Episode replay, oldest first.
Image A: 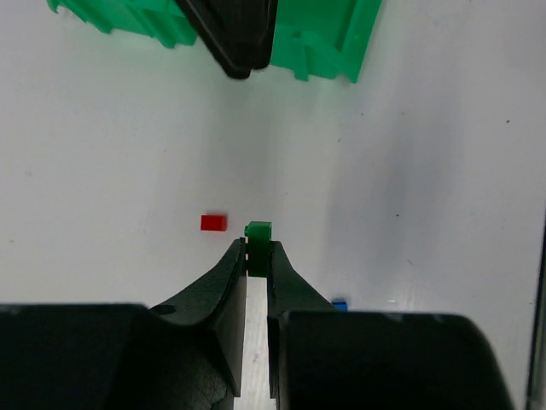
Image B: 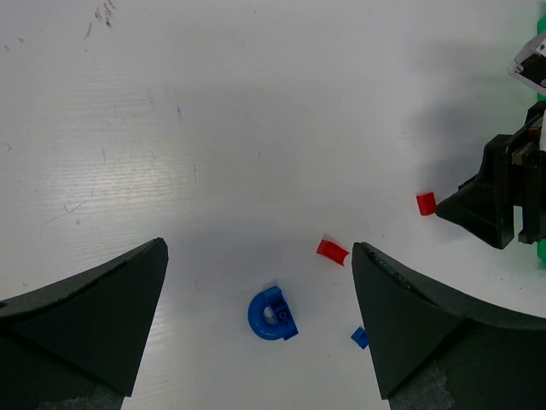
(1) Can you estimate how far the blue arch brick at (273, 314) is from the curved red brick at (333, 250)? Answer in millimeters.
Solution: 88
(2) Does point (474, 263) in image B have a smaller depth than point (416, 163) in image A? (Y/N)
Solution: N.
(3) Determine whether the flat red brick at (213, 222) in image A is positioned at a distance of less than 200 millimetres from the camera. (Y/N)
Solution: N.
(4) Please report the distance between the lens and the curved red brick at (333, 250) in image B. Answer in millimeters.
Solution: 344
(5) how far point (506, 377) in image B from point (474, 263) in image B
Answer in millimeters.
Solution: 411
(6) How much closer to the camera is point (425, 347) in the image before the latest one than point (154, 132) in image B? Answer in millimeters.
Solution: 274
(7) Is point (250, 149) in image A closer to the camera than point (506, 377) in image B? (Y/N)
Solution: N.
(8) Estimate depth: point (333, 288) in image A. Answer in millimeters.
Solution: 325
